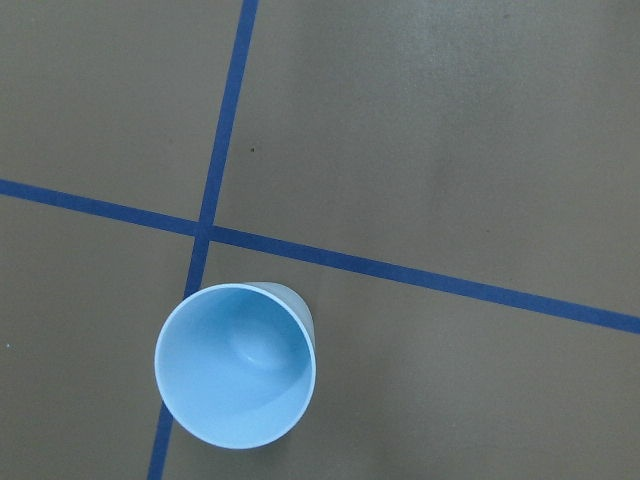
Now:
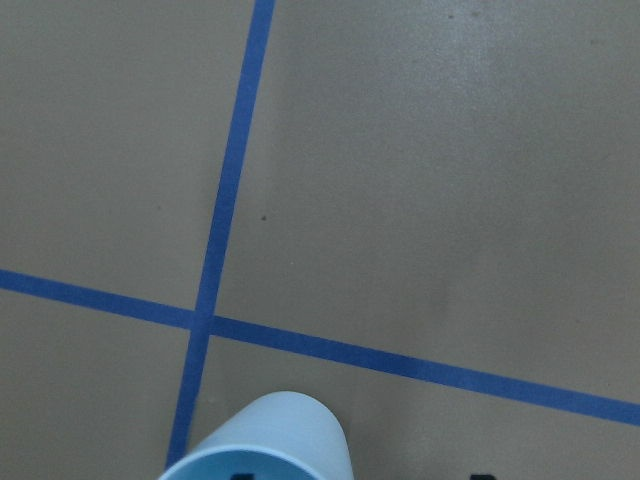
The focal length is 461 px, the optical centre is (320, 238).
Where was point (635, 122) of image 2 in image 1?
[536, 80]
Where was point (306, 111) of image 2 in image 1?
[286, 67]
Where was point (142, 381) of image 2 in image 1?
[157, 276]
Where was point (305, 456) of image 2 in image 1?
[276, 296]
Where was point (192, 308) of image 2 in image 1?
[196, 220]
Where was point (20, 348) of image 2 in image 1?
[60, 250]
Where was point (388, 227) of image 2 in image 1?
[348, 158]
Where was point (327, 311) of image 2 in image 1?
[300, 222]
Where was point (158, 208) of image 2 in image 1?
[170, 141]
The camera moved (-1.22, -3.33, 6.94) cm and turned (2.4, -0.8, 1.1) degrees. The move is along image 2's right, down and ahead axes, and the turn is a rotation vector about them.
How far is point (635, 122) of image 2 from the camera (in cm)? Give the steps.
In image 1: (536, 80)
Lens distortion: small
Corrected for the turn = (536, 80) rotated by (-2.4, 0.8, -1.1) degrees = (538, 96)
Disparity in x = 538 − 635 = -97 px
Pixels from centre = 538 − 320 = 218 px
Depth = (focal length × move right − pixels from centre × move ahead) / disparity = (461 × (-1.22) − 218 × 6.94) / (-97) = (-562.42 − 1512.92) / (-97) = -2075.34 / (-97) = 21.4 cm
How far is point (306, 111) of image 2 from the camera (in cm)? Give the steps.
In image 1: (286, 67)
Lens distortion: small
Corrected for the turn = (286, 67) rotated by (-2.4, 0.8, -1.1) degrees = (290, 89)
Disparity in y = 89 − 111 = -22 px
Pixels from centre = 89 − 238 = -149 px
Depth = (focal length × move down − pixels from centre × move ahead) / disparity = (461 × (-3.33) − (-149) × 6.94) / (-22) = (-1535.13 − (-1034.06)) / (-22) = -501.07 / (-22) = 22.8 cm
